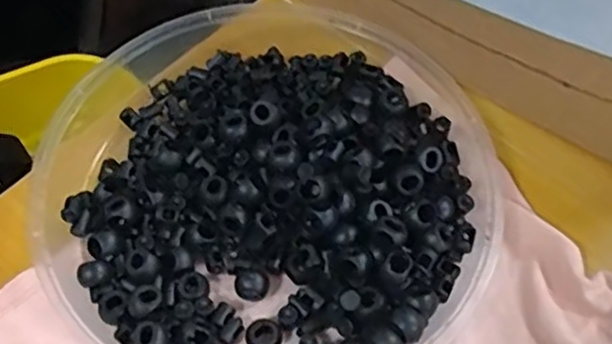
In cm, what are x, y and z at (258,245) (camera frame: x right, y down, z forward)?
(-2.5, 3.8, 33.6)

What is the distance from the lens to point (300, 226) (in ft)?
1.083

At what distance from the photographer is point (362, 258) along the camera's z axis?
1.038 ft

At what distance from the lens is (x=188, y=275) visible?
328 mm

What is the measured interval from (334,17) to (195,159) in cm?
12.0

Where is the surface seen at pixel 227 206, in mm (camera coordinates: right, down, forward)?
(-42, 18, 340)

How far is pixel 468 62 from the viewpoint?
39.9cm

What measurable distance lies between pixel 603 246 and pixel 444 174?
92 millimetres

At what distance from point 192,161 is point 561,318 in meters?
0.208

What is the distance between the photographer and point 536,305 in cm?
33.4

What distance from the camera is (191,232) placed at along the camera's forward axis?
33.8 cm

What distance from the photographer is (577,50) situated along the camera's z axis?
1.108ft

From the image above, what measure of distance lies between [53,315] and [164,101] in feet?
0.458

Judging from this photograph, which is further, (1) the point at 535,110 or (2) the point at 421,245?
(1) the point at 535,110

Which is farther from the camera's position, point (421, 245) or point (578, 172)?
point (578, 172)

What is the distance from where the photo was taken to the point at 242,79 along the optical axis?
1.291 feet

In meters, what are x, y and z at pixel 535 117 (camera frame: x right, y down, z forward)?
(0.137, -0.032, 0.401)

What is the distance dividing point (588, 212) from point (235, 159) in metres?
0.199

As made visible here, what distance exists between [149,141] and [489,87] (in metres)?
0.206

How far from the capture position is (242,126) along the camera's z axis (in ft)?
1.150
